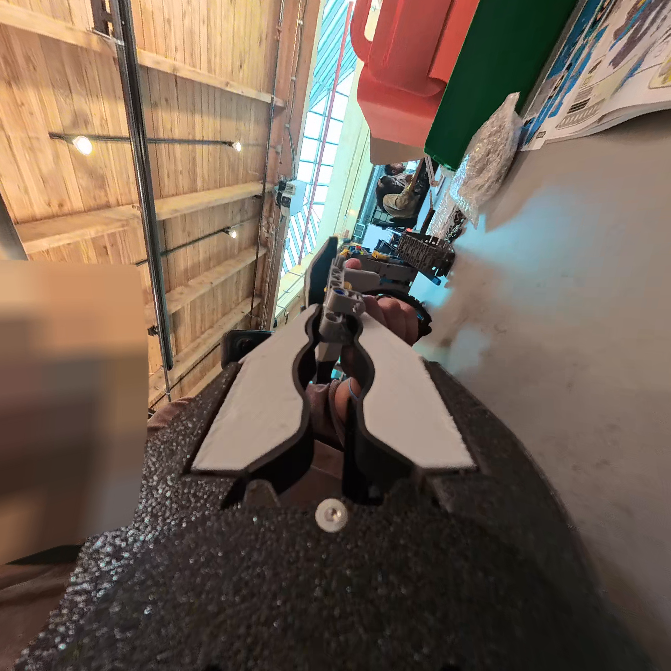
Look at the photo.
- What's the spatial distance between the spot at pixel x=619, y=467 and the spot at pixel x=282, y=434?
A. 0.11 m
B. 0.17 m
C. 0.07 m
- A
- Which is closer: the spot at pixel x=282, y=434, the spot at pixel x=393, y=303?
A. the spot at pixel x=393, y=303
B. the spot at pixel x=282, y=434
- B
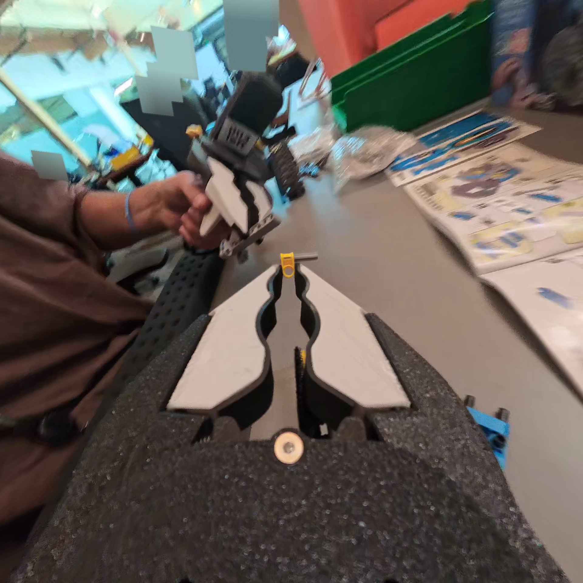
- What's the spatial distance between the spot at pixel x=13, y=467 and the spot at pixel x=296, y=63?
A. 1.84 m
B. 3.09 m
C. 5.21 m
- B
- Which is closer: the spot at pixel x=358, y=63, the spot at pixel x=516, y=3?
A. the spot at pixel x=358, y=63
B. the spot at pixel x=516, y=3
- B
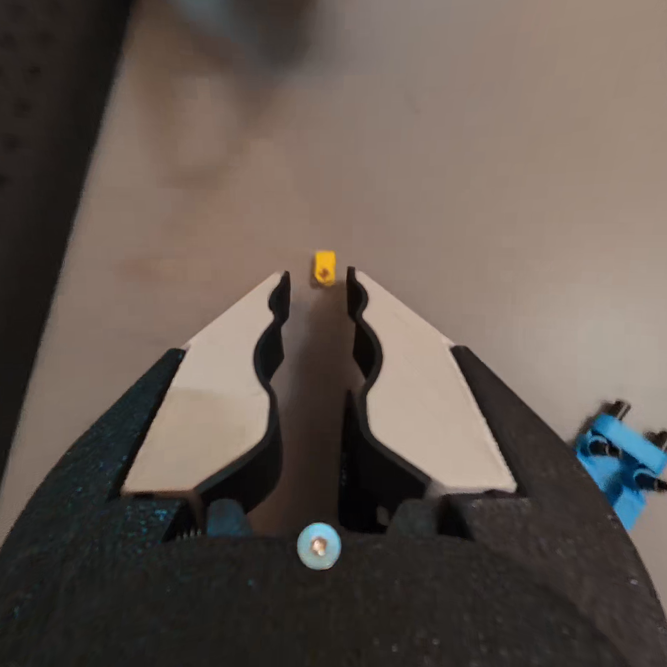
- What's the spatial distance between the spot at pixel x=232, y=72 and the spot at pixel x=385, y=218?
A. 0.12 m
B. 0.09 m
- A
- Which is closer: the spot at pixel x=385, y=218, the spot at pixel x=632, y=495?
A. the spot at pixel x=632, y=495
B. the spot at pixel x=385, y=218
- A
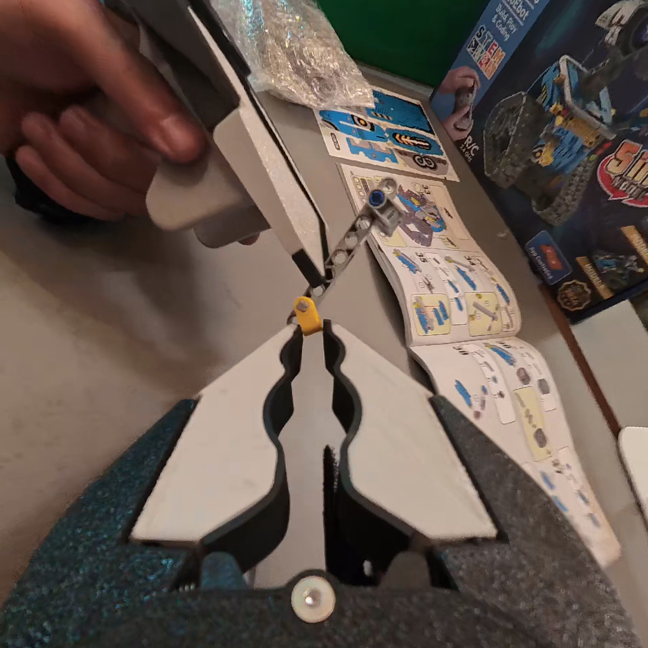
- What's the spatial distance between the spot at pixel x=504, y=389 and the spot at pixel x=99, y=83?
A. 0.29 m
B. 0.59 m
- A
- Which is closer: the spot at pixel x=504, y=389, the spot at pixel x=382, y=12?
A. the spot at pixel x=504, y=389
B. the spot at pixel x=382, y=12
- A
